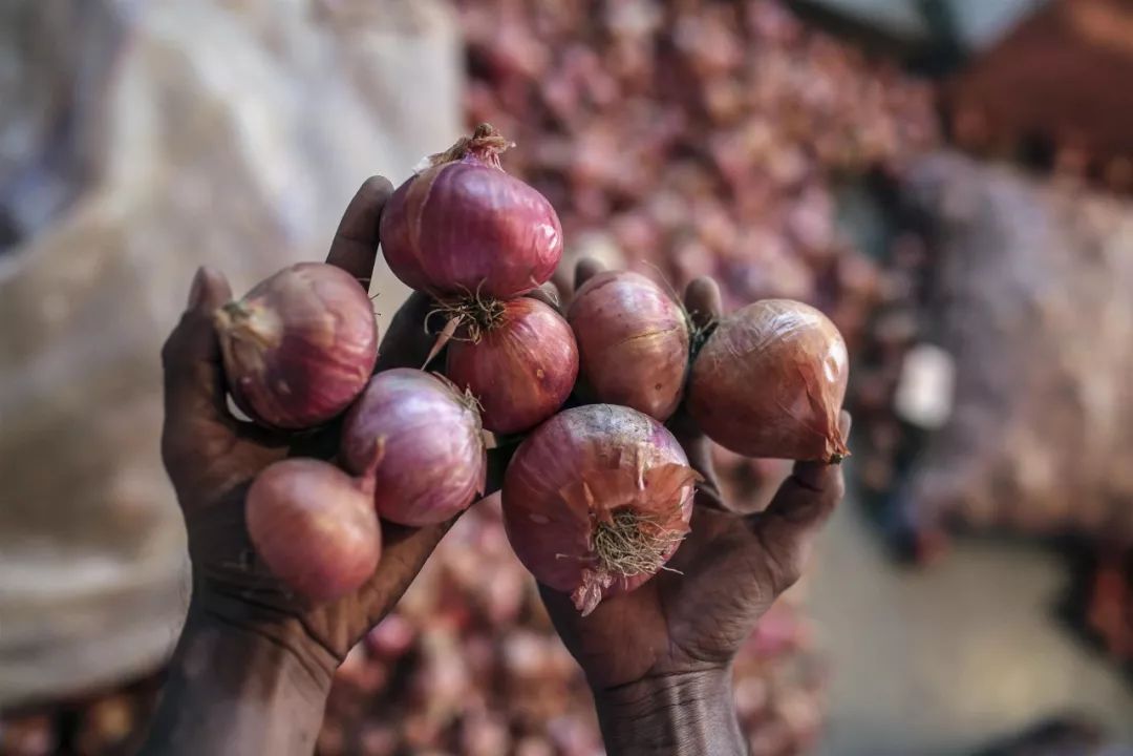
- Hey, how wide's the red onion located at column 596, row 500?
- 6.5 cm.
